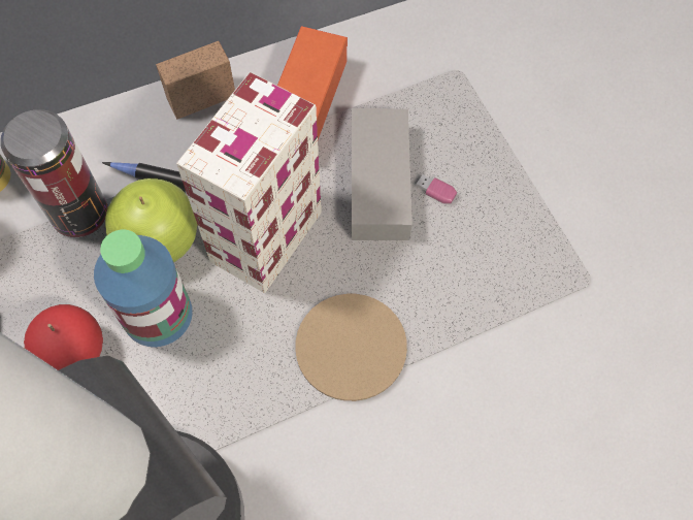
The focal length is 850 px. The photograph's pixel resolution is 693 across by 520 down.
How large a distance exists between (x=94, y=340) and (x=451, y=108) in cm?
40.7

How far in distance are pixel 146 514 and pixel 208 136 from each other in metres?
0.282

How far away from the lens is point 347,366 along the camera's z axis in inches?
28.69

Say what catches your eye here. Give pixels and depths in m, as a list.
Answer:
- bottle (142,288): 0.649 m
- block (381,174): 0.777 m
- coaster (351,347): 0.736 m
- box (197,79): 0.805 m

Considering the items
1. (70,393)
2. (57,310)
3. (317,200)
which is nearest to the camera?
(70,393)

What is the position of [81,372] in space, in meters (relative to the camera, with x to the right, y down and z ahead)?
(-0.156, 0.067, 0.503)

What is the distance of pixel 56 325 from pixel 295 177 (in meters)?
0.227

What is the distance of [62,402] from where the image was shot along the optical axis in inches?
14.21

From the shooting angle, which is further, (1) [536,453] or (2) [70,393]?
(1) [536,453]

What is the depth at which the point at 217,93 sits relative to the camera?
2.740 ft

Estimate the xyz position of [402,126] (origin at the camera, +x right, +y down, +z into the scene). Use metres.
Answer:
(0.053, -0.126, 0.799)

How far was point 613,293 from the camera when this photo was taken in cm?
76.5

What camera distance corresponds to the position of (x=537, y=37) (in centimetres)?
88.7

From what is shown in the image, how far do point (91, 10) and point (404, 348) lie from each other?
159.3cm

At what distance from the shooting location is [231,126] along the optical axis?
630mm

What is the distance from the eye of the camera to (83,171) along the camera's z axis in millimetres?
717

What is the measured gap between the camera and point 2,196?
0.806 meters
